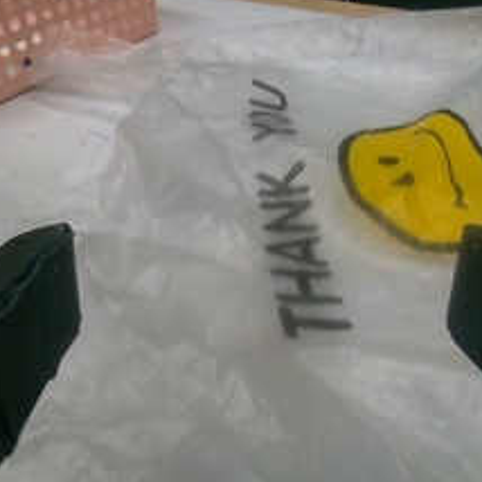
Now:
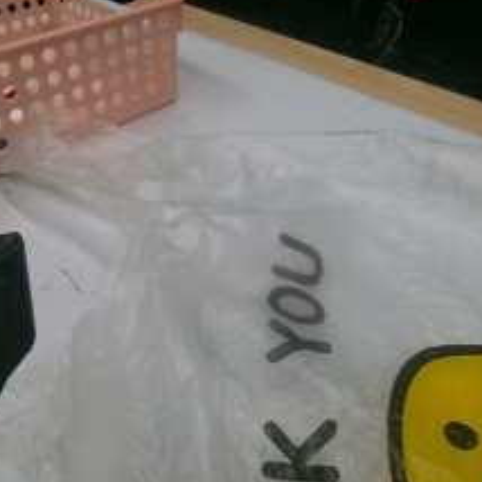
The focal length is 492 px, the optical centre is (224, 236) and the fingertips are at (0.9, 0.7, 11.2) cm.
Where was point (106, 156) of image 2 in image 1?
[112, 60]
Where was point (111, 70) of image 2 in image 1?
[105, 2]
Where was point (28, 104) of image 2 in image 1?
[44, 28]
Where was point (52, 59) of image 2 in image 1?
out of view
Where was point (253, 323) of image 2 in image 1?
[240, 124]
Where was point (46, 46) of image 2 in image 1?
out of view
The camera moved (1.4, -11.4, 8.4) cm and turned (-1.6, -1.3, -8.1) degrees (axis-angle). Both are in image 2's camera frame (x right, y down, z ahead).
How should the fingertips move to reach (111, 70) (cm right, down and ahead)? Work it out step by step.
Same point in image 1: (105, 2)
Lens distortion: small
Corrected for the turn = (105, 2) rotated by (1.6, 1.3, 8.1) degrees = (150, -28)
Parallax in y = -28 - 70 = -98 px
Pixels from centre = -28 - 236 = -264 px
Depth = (focal length × move down - pixels from centre × move ahead) / parallax = (492 × (-11.4) - (-264) × 8.4) / (-98) = (-5608.8 - (-2217.6)) / (-98) = -3391.2 / (-98) = 34.6 cm
Right of the camera = (x - centre x) × depth / focal length = (111 - 224) × 34.6 / 492 = -7.9 cm
Down from the camera = (y - centre y) × depth / focal length = (70 - 236) × 34.6 / 492 = -11.7 cm
Offset = (right, down, depth) - fingertips = (-7.9, -11.7, 34.6) - (0.9, 0.7, 11.2) = (-8.8, -12.4, 23.4) cm
Between the fingers? no
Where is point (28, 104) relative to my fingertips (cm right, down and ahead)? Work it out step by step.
Same point in image 1: (44, 28)
Lens distortion: small
Corrected for the turn = (44, 28) rotated by (1.6, 1.3, 8.1) degrees = (86, -10)
Parallax in y = -10 - 104 = -114 px
Pixels from centre = -10 - 236 = -246 px
Depth = (focal length × move down - pixels from centre × move ahead) / parallax = (492 × (-11.4) - (-246) × 8.4) / (-114) = (-5608.8 - (-2066.4)) / (-114) = -3542.4 / (-114) = 31.1 cm
Right of the camera = (x - centre x) × depth / focal length = (28 - 224) × 31.1 / 492 = -12.4 cm
Down from the camera = (y - centre y) × depth / focal length = (104 - 236) × 31.1 / 492 = -8.3 cm
Offset = (right, down, depth) - fingertips = (-12.4, -8.3, 31.1) - (0.9, 0.7, 11.2) = (-13.3, -9.0, 19.9) cm
Between the fingers? no
